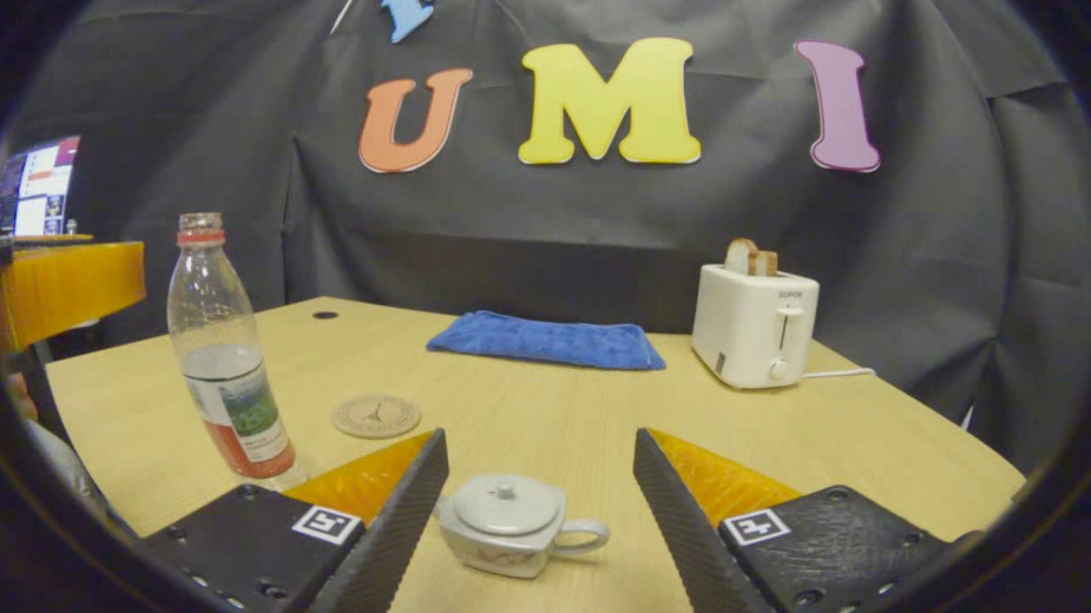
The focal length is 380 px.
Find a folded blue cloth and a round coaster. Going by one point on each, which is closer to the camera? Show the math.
Folded blue cloth: at (549, 340), depth ≈ 58.7 cm
Round coaster: at (376, 415), depth ≈ 32.9 cm
Depths: 32.9 < 58.7
Closer: round coaster
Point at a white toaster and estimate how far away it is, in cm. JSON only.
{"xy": [754, 324], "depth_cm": 41.4}
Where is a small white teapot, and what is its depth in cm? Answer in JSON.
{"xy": [511, 531], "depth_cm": 13.2}
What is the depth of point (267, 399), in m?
0.177
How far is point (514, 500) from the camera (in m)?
0.157
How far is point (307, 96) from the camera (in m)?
0.885
